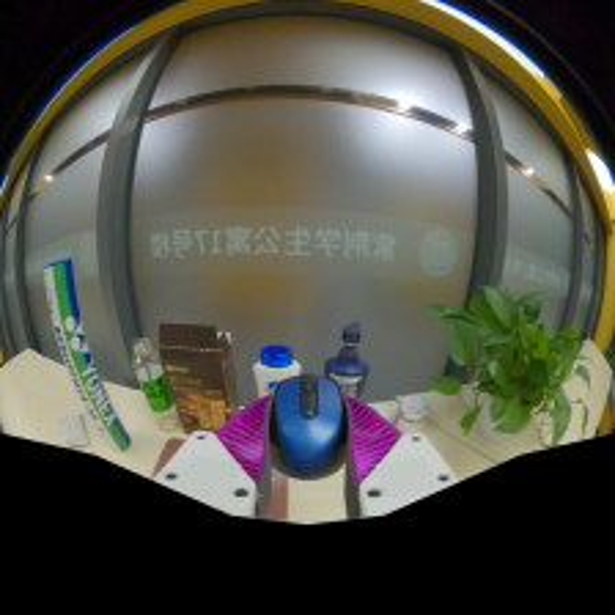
Prompt: Please tell me the depth of point (429, 377) as seen from the camera.
(A) 69 cm (B) 219 cm (C) 149 cm (D) 101 cm
Response: (A) 69 cm

Prompt: Estimate depth: point (418, 234).
(A) 25 cm (B) 53 cm (C) 12 cm
Response: (B) 53 cm

Prompt: distance from point (245, 124) to point (418, 234)?
(A) 49 cm (B) 134 cm (C) 81 cm
Response: (A) 49 cm

